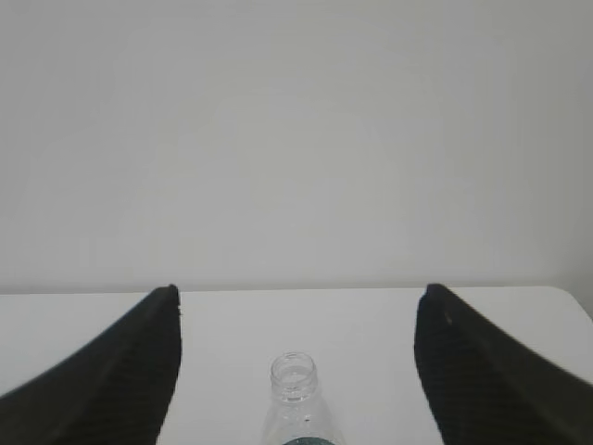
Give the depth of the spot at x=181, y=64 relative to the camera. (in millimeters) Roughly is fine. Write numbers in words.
Five hundred thirty millimetres

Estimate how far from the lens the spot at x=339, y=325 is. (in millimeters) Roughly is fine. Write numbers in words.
Five hundred eighty-four millimetres

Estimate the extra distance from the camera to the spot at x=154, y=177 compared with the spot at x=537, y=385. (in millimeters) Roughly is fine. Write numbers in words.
Five hundred thirty-one millimetres

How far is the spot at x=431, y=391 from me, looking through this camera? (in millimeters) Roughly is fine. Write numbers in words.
One hundred nine millimetres

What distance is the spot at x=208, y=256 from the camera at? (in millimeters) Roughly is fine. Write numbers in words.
Six hundred fifty-nine millimetres

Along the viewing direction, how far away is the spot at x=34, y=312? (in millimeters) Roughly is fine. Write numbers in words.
Six hundred seventy-eight millimetres

